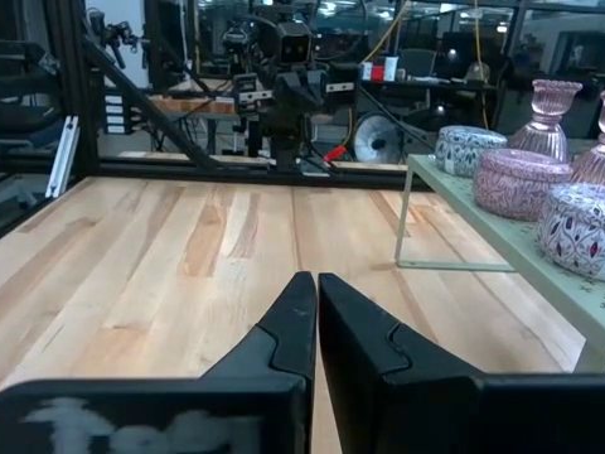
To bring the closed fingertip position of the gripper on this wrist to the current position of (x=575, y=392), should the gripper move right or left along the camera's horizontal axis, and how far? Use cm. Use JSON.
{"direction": "right", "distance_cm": 1.8}

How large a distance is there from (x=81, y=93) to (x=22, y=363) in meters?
0.509

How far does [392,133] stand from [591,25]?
2097mm

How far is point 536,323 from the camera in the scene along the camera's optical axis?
0.419 metres

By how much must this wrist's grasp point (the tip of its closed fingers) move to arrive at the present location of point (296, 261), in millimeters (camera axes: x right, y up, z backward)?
(-13, -24, -390)

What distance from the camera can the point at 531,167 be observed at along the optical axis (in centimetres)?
28.9

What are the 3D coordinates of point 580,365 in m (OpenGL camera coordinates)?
(0.136, -0.067, -0.205)

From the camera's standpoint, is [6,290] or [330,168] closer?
[6,290]

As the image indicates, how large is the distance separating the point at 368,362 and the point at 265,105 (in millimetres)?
545

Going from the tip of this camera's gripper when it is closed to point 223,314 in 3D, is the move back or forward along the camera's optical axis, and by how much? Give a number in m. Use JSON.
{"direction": "forward", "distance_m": 0.282}

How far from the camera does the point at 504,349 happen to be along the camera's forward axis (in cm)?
37.8

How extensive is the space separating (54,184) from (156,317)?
39.6cm

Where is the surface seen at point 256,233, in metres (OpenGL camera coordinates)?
(-0.063, -0.009, -0.557)

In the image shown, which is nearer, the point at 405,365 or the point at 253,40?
the point at 405,365

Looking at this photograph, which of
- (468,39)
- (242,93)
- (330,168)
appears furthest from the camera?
(468,39)

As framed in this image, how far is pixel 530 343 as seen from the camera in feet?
1.276

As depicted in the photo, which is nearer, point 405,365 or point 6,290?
point 405,365

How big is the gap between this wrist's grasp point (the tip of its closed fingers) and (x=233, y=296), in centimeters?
32.3

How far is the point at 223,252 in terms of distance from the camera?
0.505 meters

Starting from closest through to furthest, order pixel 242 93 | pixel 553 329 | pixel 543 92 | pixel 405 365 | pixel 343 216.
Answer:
pixel 405 365, pixel 543 92, pixel 553 329, pixel 242 93, pixel 343 216

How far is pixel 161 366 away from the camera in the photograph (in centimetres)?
32.3

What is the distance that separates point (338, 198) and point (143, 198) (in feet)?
1.065

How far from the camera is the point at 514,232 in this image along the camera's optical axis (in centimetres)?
28.0

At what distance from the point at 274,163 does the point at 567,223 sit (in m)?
0.587

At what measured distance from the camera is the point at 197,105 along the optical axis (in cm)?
166.7

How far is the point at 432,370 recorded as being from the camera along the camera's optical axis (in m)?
0.061

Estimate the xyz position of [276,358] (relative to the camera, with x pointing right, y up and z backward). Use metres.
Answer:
(-0.004, -0.020, -0.063)
